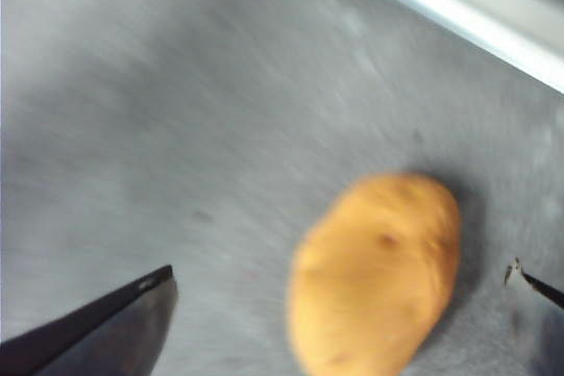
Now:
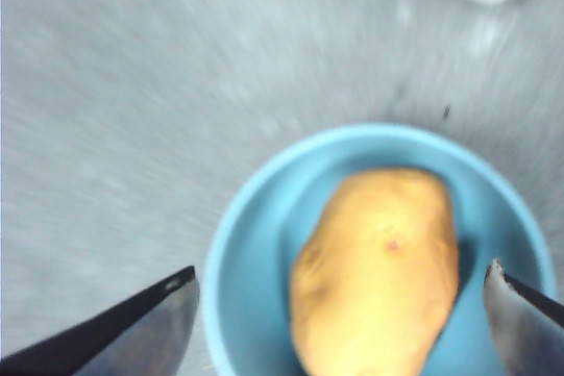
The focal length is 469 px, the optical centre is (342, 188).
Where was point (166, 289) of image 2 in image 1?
on the gripper
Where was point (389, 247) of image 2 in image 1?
moved
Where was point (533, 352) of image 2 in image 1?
on the gripper
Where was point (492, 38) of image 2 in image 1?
out of view
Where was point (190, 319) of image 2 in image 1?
on the gripper
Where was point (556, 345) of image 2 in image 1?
on the gripper
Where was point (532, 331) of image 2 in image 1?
on the gripper
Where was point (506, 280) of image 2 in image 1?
on the gripper
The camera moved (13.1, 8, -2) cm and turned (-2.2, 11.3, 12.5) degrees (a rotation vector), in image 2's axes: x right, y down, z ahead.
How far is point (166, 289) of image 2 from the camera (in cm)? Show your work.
Match in image 1: it moves with the camera, so can't triangulate
Depth ≈ 11.2 cm
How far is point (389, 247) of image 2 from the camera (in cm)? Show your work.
Match in image 1: it moved, so can't triangulate
Depth ≈ 16.8 cm
